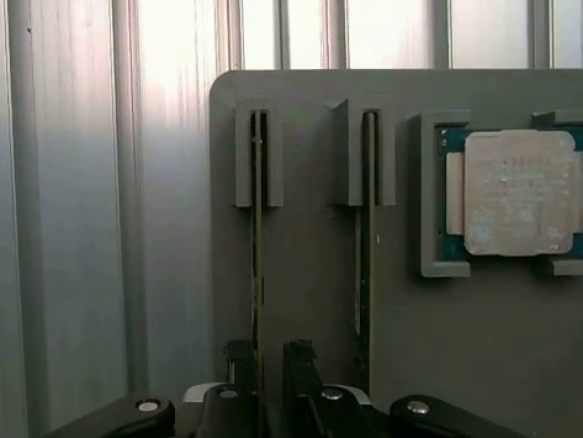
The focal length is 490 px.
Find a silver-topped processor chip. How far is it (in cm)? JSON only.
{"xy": [515, 190], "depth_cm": 16.6}
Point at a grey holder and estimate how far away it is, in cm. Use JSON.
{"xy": [308, 312], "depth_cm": 18.0}
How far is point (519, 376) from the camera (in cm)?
18.2
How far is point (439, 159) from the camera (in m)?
0.168
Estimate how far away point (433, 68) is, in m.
0.186
